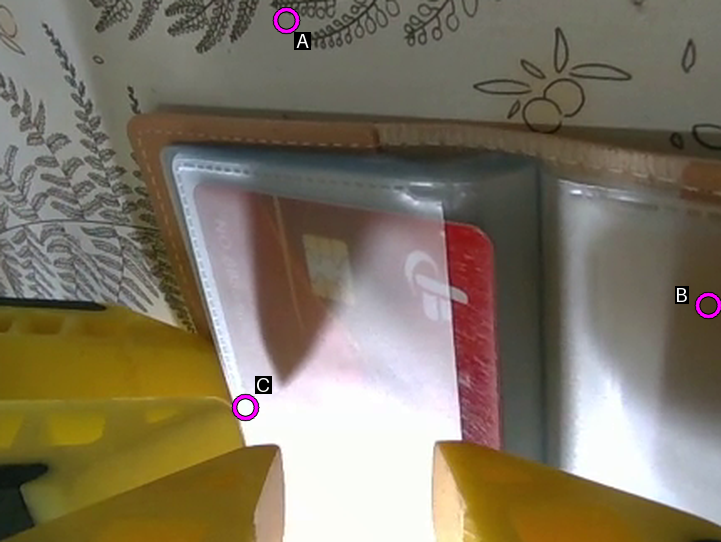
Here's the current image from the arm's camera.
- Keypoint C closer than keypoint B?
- no
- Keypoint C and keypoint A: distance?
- 8.0 cm
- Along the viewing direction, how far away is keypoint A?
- 10.0 cm
